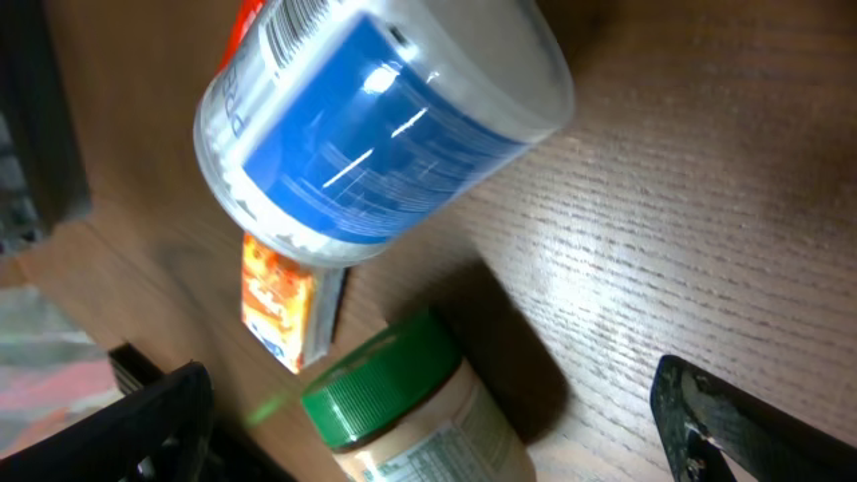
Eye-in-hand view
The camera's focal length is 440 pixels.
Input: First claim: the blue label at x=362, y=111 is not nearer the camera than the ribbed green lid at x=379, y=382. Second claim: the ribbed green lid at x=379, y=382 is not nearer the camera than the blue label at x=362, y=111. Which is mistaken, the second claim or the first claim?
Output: the first claim
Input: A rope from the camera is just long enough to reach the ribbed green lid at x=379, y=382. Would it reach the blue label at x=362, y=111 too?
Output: yes
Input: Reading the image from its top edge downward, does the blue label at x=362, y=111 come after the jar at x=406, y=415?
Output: no
